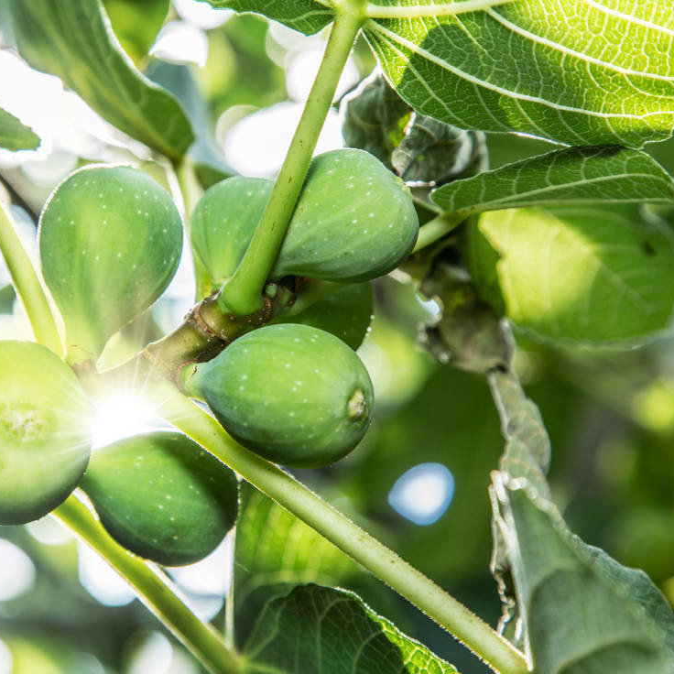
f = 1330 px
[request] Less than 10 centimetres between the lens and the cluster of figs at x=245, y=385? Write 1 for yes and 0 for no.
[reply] 0
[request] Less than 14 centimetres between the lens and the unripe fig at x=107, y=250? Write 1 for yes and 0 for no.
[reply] 0
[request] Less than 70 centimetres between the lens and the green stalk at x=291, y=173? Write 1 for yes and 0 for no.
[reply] 1
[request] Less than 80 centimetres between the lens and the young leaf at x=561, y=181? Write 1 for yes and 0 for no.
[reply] 1
